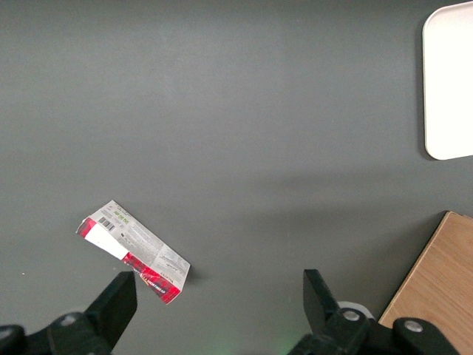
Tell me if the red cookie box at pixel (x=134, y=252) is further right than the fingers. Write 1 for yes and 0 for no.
0
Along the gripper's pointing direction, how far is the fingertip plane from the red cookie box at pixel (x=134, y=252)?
13.2in
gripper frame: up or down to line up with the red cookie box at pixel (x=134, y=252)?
down
